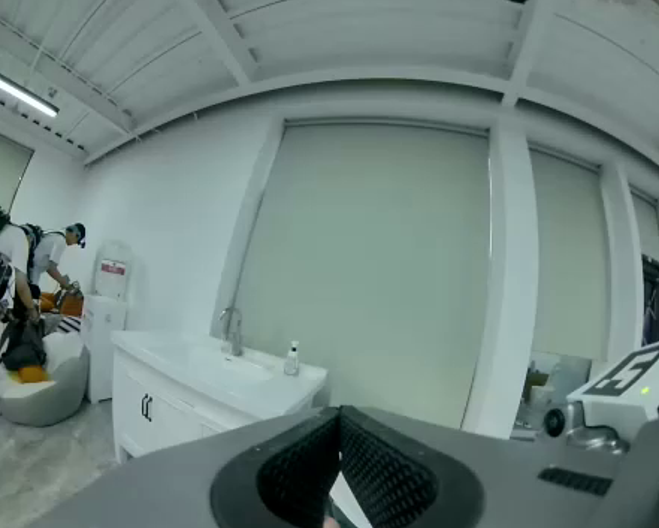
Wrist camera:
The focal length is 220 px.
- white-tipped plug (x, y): no white-tipped plug visible
- straight-line distance pixel (251, 217) to pixel (135, 237) (m): 1.3
- vanity position in the image: (184, 397)
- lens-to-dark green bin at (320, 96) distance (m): no dark green bin in this image
